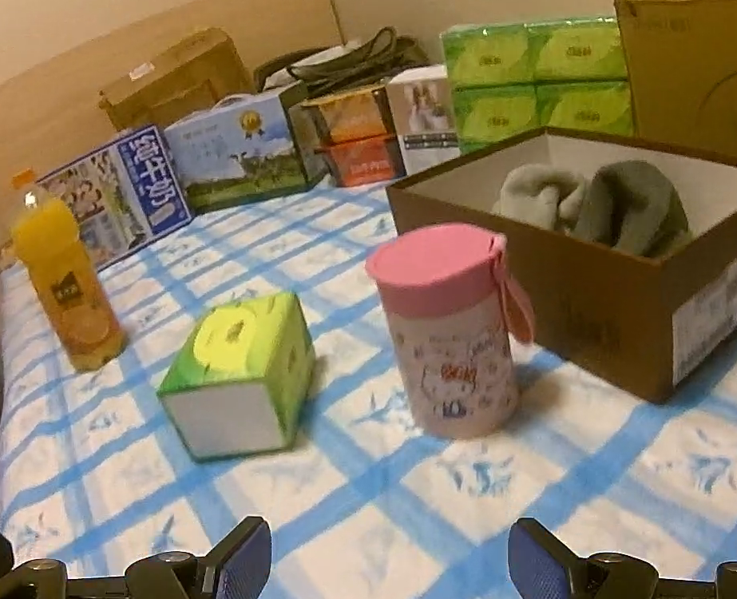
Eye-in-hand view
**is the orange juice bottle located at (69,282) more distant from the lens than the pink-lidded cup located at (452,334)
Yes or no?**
yes

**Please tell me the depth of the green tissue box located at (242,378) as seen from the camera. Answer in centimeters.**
That's 45.1 cm.

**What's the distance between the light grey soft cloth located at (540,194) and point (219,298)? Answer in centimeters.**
Looks like 44.1 cm.

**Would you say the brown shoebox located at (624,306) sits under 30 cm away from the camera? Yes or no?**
no

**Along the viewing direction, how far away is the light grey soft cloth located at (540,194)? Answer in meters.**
Close to 0.625 m.

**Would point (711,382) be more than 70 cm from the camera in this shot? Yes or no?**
no

